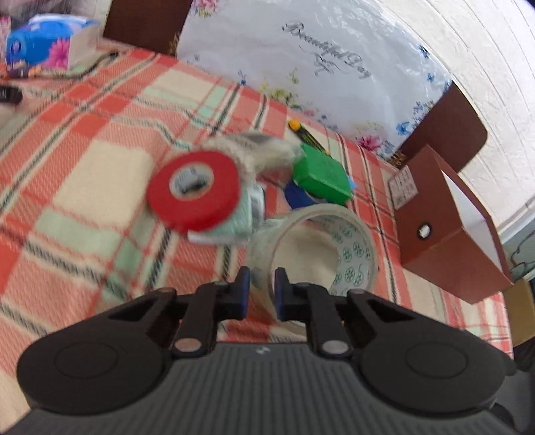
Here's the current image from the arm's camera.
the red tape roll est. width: 68 mm.
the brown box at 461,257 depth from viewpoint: 246 mm.
